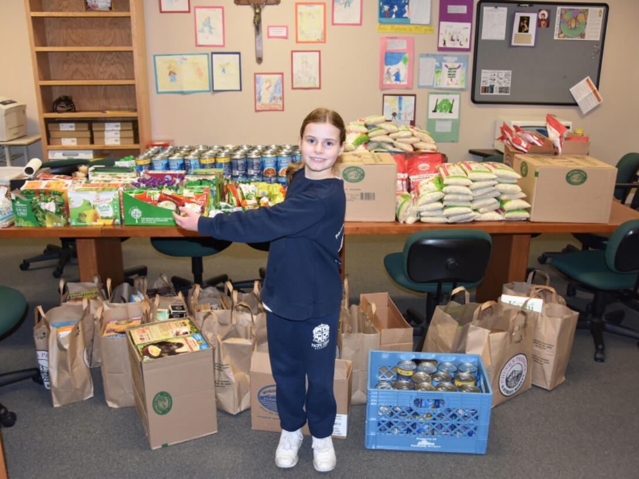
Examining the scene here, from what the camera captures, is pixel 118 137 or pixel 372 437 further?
pixel 118 137

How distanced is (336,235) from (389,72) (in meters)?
3.49

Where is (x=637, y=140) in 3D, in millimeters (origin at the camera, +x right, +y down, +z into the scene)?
(3033, -947, 5272)

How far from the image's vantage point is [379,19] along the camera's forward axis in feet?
15.9

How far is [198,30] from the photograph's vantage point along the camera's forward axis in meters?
4.83

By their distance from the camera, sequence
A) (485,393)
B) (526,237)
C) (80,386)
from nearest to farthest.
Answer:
(485,393)
(80,386)
(526,237)

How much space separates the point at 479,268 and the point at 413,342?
70 centimetres

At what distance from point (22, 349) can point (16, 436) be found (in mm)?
789

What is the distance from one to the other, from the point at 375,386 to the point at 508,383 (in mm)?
647

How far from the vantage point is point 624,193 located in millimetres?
4058

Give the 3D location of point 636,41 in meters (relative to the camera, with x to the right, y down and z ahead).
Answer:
(2.89, -1.80, 5.02)

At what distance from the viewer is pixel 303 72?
4946 millimetres

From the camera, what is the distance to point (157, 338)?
224cm

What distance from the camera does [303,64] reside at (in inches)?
194

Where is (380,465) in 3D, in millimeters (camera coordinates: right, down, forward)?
(233, 862, 2132)

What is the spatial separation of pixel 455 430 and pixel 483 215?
1.17 meters

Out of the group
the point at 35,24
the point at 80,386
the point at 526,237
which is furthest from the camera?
the point at 35,24

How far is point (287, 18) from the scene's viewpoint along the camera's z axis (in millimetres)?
4808

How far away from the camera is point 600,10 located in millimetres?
4904

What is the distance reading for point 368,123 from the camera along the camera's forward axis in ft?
10.7

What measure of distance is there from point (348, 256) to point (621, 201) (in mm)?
2060

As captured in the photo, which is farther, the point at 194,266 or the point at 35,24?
the point at 35,24

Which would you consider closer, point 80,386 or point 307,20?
point 80,386
